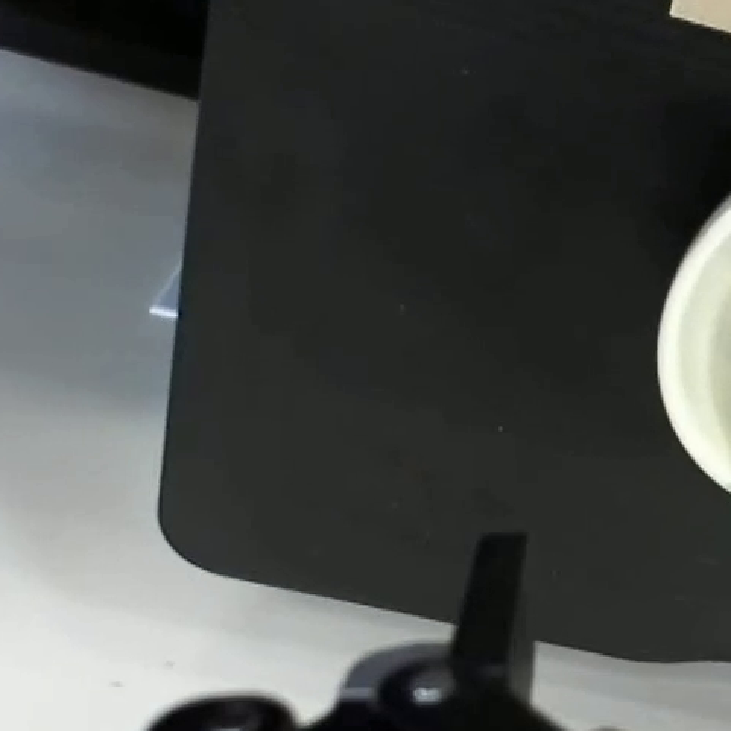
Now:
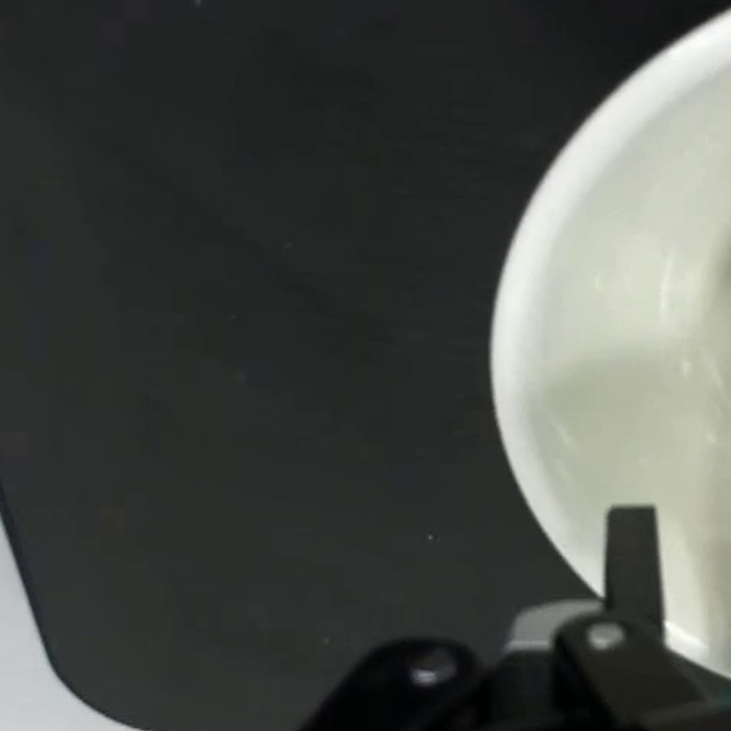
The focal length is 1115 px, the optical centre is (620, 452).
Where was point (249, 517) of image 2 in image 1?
[376, 405]
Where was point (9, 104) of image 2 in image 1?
[312, 110]
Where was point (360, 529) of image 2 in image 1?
[456, 419]
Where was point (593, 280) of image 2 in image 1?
[725, 266]
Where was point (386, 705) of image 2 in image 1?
on the gripper
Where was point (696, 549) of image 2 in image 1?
out of view
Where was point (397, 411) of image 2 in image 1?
[509, 338]
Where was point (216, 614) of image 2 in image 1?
[322, 477]
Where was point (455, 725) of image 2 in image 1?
on the gripper
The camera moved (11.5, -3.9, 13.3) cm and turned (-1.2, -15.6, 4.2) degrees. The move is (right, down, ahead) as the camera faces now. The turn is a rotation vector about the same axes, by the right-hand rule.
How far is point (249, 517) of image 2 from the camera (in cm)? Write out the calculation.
Same point in image 1: (376, 405)
Lens distortion: small
Without the rotation = (376, 405) rotated by (1.2, 15.6, -4.2) degrees = (680, 389)
Shift in x = 680 - 249 = 431 px
Pixels from centre = 680 - 620 = 60 px
Depth = (focal length * move right - pixels from centre * move ahead) / shift = (1115 * 11.5 - 60 * 13.3) / 431 = (12822.5 - 798) / 431 = 12024.5 / 431 = 27.9 cm
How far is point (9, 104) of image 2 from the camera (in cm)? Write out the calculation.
Same point in image 1: (312, 110)
Lens distortion: small
Without the rotation = (312, 110) rotated by (1.2, 15.6, -4.2) degrees = (598, 110)
Shift in x = 598 - 9 = 589 px
Pixels from centre = 598 - 620 = -22 px
Depth = (focal length * move right - pixels from centre * move ahead) / shift = (1115 * 11.5 - (-22) * 13.3) / 589 = (12822.5 - (-292.6)) / 589 = 13115.1 / 589 = 22.3 cm
